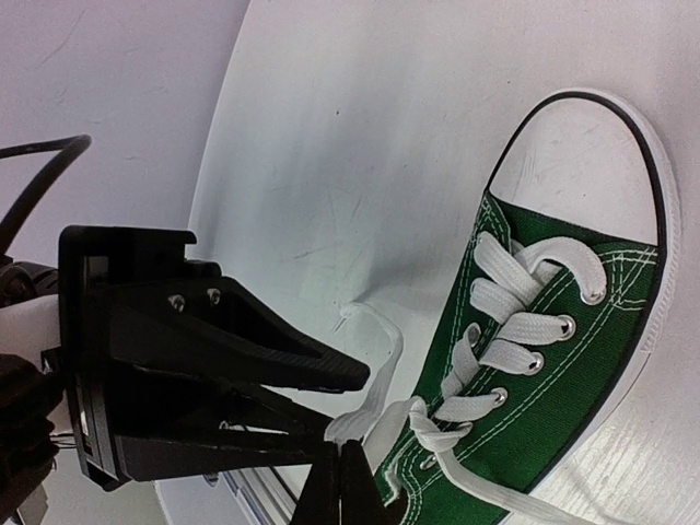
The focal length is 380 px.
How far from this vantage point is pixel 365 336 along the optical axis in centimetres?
24.9

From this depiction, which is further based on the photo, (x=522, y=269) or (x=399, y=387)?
(x=399, y=387)

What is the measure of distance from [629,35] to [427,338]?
0.20 metres

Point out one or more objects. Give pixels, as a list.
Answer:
- lace strand (383, 372)

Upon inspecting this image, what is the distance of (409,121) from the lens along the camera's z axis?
22.9cm

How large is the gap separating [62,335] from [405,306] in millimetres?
181

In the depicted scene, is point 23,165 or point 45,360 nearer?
point 45,360

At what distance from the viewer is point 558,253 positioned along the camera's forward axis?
0.11m

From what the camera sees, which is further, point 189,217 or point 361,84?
point 189,217

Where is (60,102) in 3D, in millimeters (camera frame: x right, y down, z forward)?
(-409, -234, 407)

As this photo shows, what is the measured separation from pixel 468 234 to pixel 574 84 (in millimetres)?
97

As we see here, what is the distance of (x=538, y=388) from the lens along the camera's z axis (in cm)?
12.1

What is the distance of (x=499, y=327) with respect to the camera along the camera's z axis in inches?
4.91

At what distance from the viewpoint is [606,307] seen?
0.11m

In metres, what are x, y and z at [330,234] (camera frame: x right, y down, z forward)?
(-0.009, -0.022, 0.285)

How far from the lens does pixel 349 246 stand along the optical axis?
10.52 inches

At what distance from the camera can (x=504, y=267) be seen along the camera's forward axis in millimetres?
124

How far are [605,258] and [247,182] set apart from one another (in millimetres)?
371
